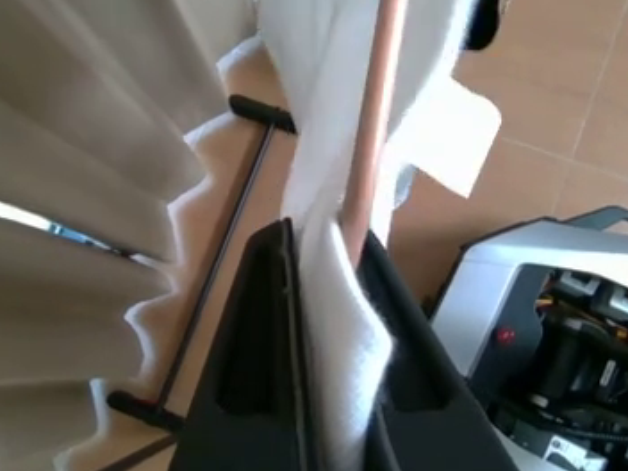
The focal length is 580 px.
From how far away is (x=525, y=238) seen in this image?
1.07 meters

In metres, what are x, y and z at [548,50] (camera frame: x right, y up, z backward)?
(0.529, 0.419, -1.377)

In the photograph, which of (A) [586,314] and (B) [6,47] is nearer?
(B) [6,47]

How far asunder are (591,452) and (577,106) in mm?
746

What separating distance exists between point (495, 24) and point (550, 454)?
0.80 m

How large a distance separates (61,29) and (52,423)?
0.72 metres

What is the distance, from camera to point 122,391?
4.180 ft

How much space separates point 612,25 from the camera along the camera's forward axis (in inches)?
54.37

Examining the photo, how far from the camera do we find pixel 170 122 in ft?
3.66

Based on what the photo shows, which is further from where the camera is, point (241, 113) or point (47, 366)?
point (241, 113)

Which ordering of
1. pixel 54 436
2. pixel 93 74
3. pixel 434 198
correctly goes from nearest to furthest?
pixel 93 74
pixel 54 436
pixel 434 198

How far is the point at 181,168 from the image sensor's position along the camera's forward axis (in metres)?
1.22

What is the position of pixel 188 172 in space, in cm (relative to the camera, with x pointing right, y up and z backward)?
(-27.8, 13.8, -124.9)

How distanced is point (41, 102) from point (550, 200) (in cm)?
106.8

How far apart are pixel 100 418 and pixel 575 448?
0.99m

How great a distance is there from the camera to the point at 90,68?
75.3 cm

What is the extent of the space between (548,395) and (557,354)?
8.1 centimetres

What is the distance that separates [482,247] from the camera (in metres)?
1.07

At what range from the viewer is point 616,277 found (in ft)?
3.51

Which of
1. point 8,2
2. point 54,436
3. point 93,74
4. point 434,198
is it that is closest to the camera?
point 8,2

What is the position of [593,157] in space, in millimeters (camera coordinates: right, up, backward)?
(615, 170, -1337)

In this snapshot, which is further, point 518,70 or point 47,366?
point 518,70

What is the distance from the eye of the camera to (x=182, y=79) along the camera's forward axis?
1070 millimetres
